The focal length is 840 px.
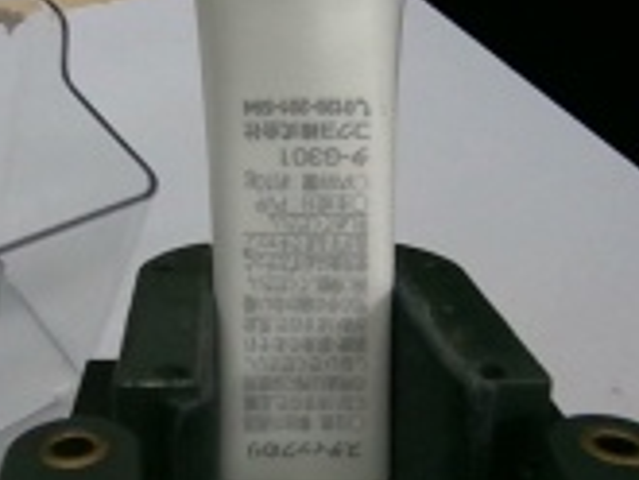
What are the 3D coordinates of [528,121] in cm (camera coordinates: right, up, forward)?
(10.8, 6.2, 45.7)

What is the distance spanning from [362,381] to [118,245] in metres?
0.12

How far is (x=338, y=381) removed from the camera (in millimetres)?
83

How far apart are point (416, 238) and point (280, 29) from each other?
282mm

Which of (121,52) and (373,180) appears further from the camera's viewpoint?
(121,52)

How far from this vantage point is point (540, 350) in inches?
13.34

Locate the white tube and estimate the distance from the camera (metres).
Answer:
(300, 180), 0.081 metres

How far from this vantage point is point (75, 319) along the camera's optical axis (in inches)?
8.26

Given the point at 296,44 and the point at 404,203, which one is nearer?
the point at 296,44

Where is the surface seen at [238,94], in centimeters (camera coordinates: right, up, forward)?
(-0.8, 1.4, 8.1)

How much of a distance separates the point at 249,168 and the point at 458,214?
0.31 m

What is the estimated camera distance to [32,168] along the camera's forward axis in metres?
0.22

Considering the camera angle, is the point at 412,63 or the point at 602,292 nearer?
the point at 602,292

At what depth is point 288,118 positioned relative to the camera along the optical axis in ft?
0.27

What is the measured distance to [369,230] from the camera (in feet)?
0.27

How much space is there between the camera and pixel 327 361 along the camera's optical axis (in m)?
0.08

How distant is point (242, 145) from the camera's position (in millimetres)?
81
